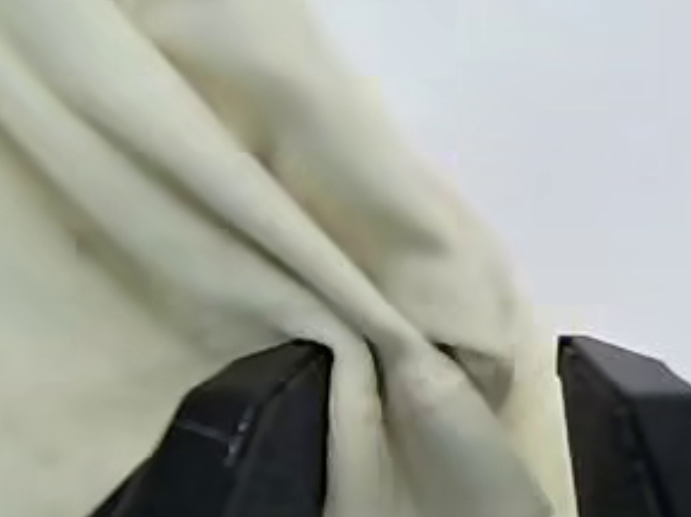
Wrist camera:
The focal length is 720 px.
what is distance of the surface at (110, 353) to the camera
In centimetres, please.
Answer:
Approximately 10.5 cm.
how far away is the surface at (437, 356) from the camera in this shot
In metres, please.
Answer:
Around 0.093 m.
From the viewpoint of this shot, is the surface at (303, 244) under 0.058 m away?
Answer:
no
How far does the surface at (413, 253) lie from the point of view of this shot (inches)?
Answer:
Its depth is about 3.9 in.
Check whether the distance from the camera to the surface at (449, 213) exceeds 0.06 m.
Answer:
yes
